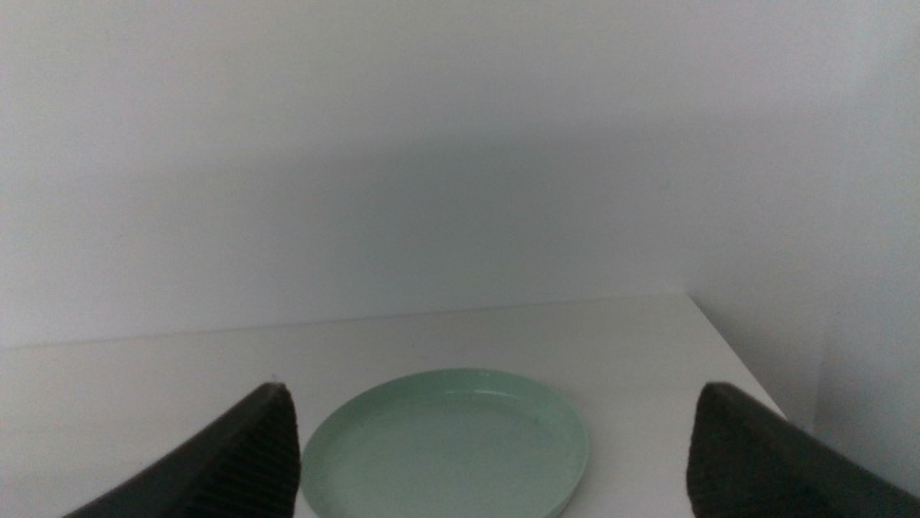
How far ahead along the tool axis is the green bowl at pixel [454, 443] from the TCP in millimetres? Answer: 283
What direction, left or right, puts the gripper in line with the green bowl? Answer: left
